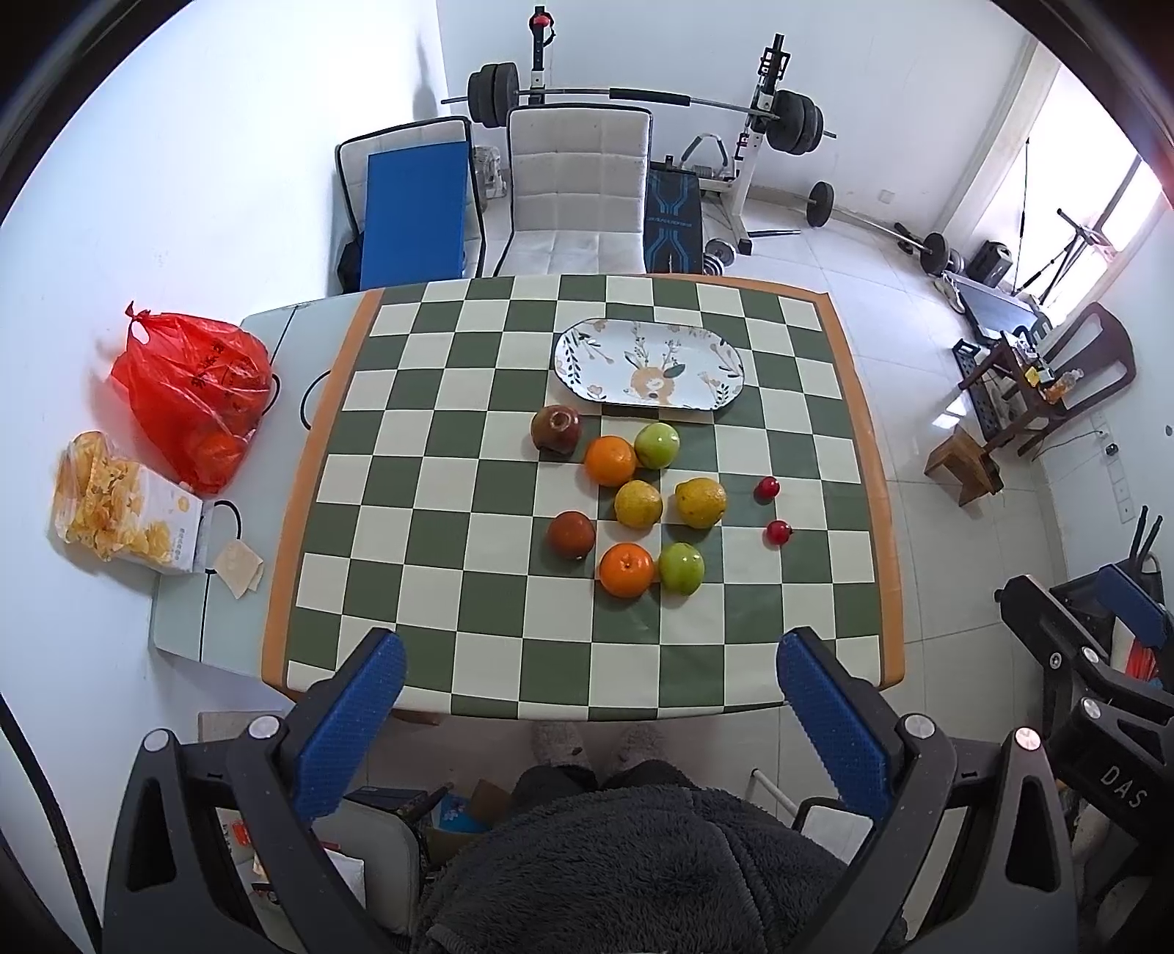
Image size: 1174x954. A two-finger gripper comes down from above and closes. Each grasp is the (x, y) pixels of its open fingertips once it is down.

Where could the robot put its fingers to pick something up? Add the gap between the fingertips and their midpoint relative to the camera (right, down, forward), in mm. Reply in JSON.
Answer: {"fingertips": [[542, 539], [602, 537]], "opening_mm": 73, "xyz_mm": [-22, 48, 536]}

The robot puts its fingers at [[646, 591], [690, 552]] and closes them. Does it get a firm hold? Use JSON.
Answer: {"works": false, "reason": "blocked"}

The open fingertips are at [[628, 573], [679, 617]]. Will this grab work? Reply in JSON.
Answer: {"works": false, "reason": "misses"}

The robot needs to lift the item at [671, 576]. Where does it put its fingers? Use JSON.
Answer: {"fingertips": [[655, 547], [701, 594]]}

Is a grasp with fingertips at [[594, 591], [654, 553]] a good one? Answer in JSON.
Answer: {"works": true}

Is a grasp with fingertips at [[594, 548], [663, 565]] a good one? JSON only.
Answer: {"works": false, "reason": "blocked"}

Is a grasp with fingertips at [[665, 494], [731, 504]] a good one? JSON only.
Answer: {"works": true}

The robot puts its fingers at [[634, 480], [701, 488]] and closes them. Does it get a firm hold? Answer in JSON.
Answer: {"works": false, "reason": "finger_hits_object"}

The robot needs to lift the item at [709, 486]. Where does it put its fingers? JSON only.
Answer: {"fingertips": [[668, 485], [723, 525]]}

